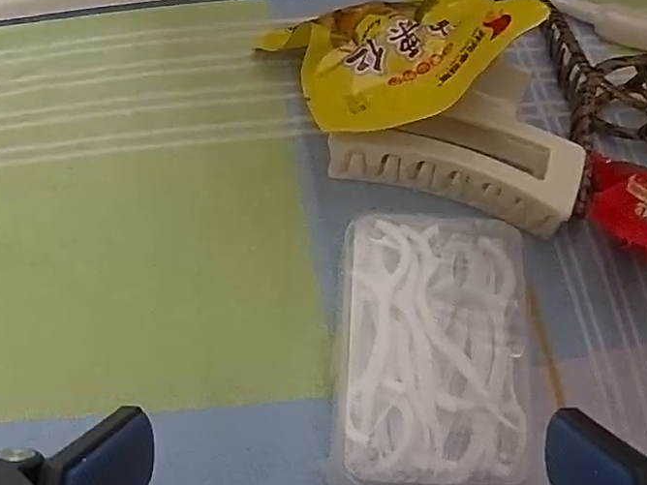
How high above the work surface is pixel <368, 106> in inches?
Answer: 1.4
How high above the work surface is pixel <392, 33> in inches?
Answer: 1.5
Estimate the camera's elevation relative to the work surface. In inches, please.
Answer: 8.6
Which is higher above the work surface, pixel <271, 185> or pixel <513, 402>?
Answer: pixel <513, 402>
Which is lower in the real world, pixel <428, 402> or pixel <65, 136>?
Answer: pixel <65, 136>
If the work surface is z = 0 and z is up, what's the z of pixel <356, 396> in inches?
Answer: 1.0
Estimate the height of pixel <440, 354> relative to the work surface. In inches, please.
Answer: 1.0
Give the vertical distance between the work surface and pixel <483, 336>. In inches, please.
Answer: 1.0
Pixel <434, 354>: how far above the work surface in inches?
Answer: 1.0
